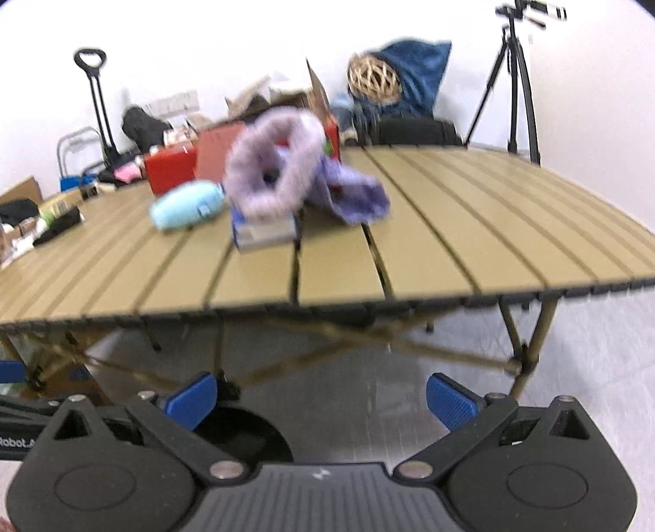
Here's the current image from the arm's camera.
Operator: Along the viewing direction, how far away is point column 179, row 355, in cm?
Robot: 88.3 cm
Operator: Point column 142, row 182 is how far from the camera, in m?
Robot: 0.762 m
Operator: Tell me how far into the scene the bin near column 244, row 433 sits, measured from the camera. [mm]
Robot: 384 mm
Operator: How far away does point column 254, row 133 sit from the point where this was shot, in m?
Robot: 0.236 m
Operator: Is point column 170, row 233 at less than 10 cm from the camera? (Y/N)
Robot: N
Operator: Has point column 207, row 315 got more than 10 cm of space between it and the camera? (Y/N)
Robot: Y
